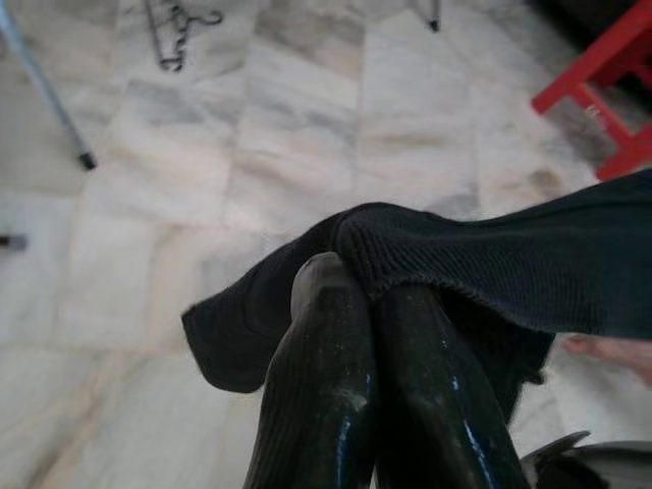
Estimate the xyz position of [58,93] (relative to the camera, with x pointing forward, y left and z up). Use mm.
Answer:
(875, 589, 322)

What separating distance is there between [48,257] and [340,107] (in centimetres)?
71.3

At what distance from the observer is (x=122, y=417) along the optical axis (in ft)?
2.134

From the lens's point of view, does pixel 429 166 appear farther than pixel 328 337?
Yes

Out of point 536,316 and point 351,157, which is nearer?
point 536,316

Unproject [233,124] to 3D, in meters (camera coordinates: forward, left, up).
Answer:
(0.938, 0.226, 0.271)

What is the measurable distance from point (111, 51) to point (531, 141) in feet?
3.622

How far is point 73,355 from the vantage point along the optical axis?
67.0cm

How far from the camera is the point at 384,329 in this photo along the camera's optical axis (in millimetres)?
65

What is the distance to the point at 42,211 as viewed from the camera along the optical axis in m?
0.768

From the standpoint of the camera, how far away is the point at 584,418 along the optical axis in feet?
2.734

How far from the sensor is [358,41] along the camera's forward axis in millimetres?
1166

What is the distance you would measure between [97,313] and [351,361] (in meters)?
0.773

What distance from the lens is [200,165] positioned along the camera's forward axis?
875mm

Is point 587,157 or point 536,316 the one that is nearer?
point 536,316

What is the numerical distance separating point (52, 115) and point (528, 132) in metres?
1.183

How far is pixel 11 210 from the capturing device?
0.757 metres
